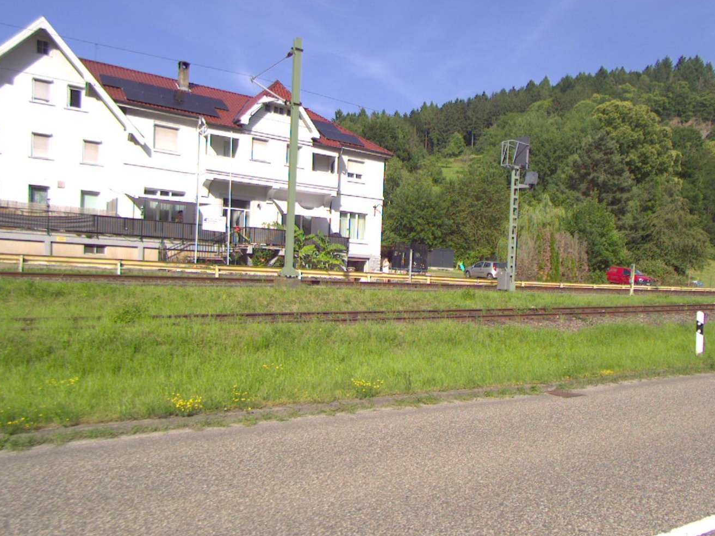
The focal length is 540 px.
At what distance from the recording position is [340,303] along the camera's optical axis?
15.0 metres

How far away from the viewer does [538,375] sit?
8.55m

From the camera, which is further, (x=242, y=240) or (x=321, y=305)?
(x=242, y=240)

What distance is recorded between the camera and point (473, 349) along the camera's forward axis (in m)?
10.7

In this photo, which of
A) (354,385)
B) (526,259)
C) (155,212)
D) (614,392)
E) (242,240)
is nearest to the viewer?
(354,385)

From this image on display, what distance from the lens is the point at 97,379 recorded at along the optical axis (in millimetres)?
6701

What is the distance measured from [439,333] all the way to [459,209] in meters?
51.0

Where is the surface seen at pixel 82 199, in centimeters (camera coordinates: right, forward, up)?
(-1504, 2953, 362)

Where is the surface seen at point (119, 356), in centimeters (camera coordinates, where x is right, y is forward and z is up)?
(-345, 772, -124)

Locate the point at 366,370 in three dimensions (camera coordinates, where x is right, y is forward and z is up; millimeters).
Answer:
(132, 7631, -1416)

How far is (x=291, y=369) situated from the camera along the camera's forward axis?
7.77 metres

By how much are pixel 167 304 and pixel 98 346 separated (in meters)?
5.20

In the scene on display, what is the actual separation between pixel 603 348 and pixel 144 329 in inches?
382

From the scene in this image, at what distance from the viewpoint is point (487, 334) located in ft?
39.7

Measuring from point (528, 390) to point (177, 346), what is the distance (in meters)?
5.52

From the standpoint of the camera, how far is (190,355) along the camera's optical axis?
8.26 meters

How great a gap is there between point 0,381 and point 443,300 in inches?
507

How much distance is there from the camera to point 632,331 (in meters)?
14.9

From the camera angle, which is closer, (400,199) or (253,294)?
(253,294)

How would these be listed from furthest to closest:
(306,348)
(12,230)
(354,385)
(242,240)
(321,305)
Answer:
(242,240) → (12,230) → (321,305) → (306,348) → (354,385)

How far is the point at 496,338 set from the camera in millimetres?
12072

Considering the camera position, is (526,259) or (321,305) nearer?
(321,305)

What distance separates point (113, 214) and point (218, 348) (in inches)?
849
